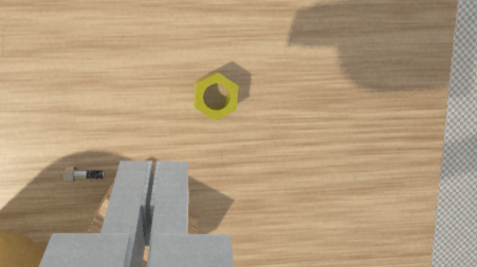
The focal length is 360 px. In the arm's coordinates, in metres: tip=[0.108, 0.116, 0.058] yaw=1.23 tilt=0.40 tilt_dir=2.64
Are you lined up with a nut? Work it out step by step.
Nut: at (225, 105)
Where the gripper would land: (162, 117)
Offset right in the picture ~ 0.039 m
Offset up in the picture ~ 0.010 m
Picture right, in the arm's axes = (cos(yaw), sin(yaw)) = (cos(1.23), sin(1.23)) = (0.334, 0.942)
Picture up, in the arm's axes = (-sin(yaw), cos(yaw)) = (-0.942, 0.334)
Move = offset right * picture right + offset up * picture up = 0.039 * (0.334, 0.942) + 0.010 * (-0.942, 0.334) = (0.004, 0.040) m
Goal = tip + move = (0.108, 0.116) + (0.004, 0.040) = (0.112, 0.156) m
Distance to move = sqrt(0.004**2 + 0.040**2) = 0.040 m
Lined up (within 0.02 m)? 0.040 >= 0.02, so no
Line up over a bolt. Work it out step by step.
Bolt: at (80, 174)
Where the gripper would land: (162, 117)
Offset right in the picture ~ -0.052 m
Offset up in the picture ~ -0.035 m
Picture right, in the arm's axes = (cos(yaw), sin(yaw)) = (cos(1.23), sin(1.23)) = (0.334, 0.942)
Picture up, in the arm's axes = (-sin(yaw), cos(yaw)) = (-0.942, 0.334)
Move = offset right * picture right + offset up * picture up = -0.052 * (0.334, 0.942) + (-0.035) * (-0.942, 0.334) = (0.016, -0.061) m
Goal = tip + move = (0.108, 0.116) + (0.016, -0.061) = (0.124, 0.055) m
Distance to move = sqrt(0.016**2 + (-0.061)**2) = 0.063 m
Lined up to begin with (within 0.02 m)? 0.063 >= 0.02, so no
